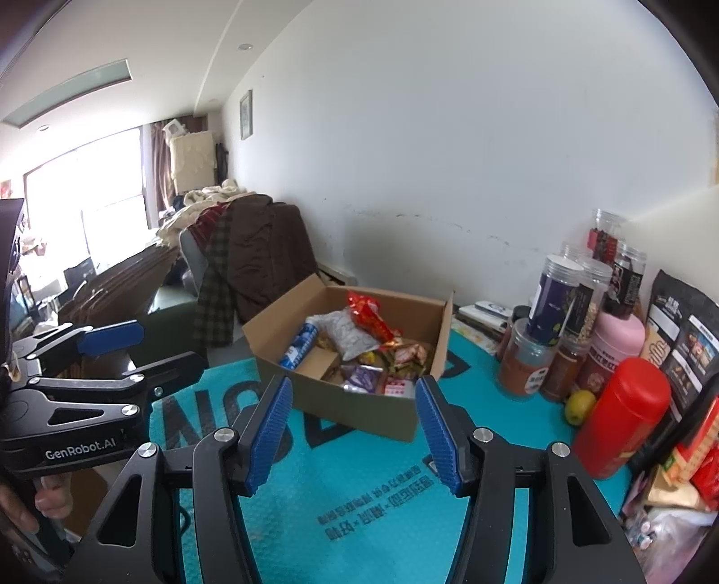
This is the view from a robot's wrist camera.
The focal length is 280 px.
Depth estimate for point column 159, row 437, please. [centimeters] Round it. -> Approximately 29 cm.
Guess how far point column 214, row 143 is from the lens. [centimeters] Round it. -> Its depth is about 224 cm.
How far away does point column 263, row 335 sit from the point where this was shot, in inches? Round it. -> The camera is 15 in from point column 263, row 335.
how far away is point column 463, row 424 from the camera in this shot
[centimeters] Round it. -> Point column 463, row 424 sits about 8 cm away.
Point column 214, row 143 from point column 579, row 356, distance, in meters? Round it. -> 3.17 m
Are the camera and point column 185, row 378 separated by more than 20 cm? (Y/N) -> N
